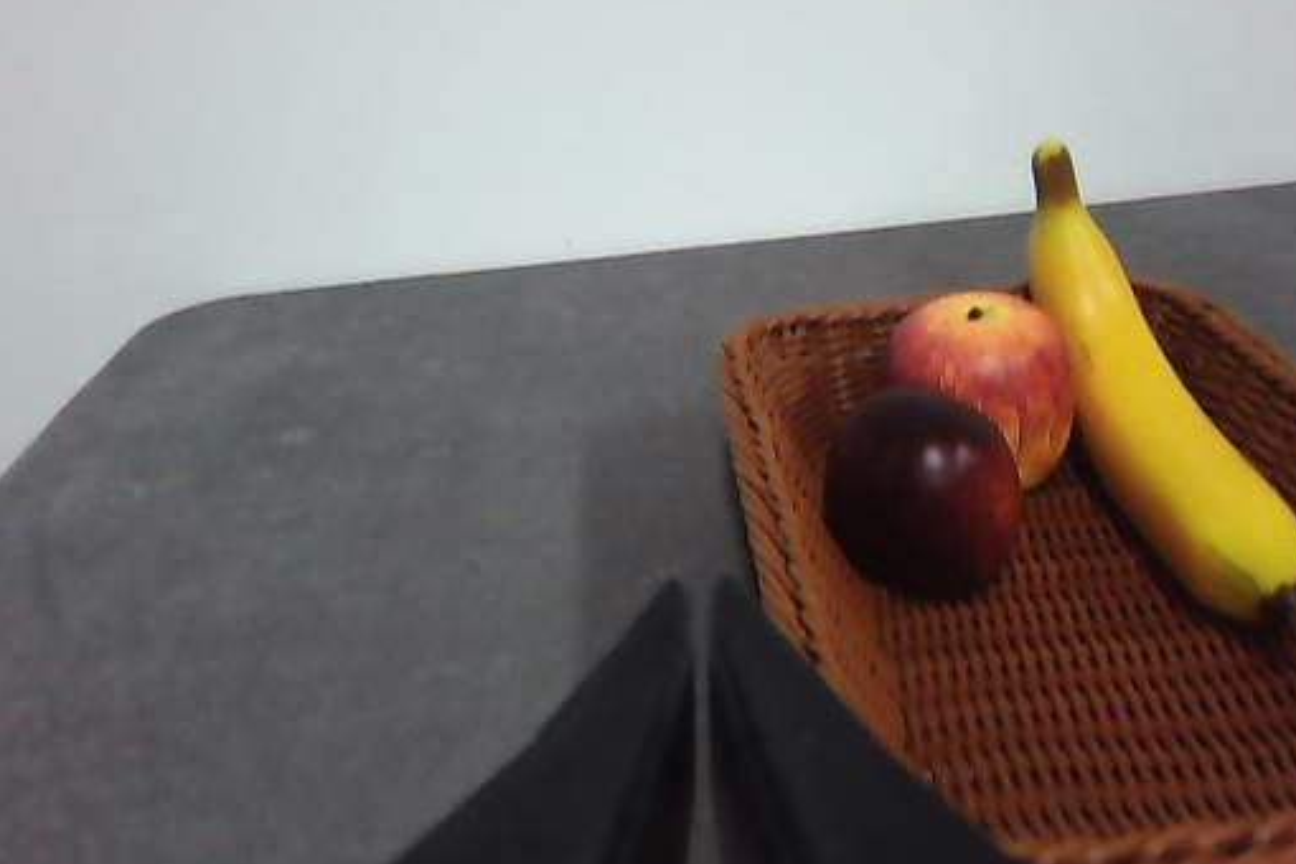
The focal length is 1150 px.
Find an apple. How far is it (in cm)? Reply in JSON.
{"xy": [989, 374], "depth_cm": 39.4}
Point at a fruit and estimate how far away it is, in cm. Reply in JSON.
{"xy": [921, 486], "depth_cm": 35.1}
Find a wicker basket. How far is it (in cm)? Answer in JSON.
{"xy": [1091, 740], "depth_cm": 31.4}
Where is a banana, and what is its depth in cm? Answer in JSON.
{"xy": [1154, 412], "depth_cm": 39.0}
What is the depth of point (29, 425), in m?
0.734
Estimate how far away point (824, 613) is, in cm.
30.6
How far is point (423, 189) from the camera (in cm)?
70.0
